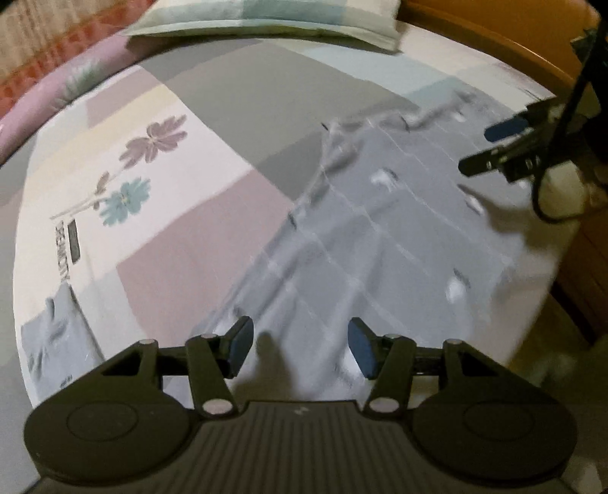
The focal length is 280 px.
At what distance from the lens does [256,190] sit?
26.0 cm

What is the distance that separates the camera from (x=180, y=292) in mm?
210

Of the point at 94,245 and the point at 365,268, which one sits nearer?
the point at 365,268

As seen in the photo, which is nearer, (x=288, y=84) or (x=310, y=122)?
(x=310, y=122)

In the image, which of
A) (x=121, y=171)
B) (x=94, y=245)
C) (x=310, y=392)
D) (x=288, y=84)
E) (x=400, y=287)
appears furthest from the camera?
(x=288, y=84)

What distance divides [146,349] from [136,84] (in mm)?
620

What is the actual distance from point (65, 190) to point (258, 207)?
0.31 meters

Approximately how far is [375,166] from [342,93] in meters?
0.16

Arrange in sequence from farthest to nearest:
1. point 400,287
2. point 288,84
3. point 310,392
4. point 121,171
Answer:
point 288,84, point 121,171, point 400,287, point 310,392

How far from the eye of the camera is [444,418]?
5.3 centimetres

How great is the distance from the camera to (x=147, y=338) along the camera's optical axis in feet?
0.63

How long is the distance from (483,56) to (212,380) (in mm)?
840

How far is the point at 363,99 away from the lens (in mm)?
337

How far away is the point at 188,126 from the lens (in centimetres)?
33.0

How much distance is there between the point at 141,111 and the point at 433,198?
459 millimetres

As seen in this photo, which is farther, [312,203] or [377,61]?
[377,61]

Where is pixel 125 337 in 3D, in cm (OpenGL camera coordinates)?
(-14.4, -6.5, -19.1)

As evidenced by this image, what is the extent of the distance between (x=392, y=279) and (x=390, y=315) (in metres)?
0.03

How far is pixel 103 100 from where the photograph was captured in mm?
436

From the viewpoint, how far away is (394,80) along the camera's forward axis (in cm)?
37.0

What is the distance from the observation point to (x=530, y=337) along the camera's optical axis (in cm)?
17.0

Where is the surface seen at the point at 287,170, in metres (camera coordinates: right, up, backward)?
(-0.016, 0.085, -0.270)

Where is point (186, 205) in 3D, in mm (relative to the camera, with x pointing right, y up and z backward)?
(-113, 50, -257)
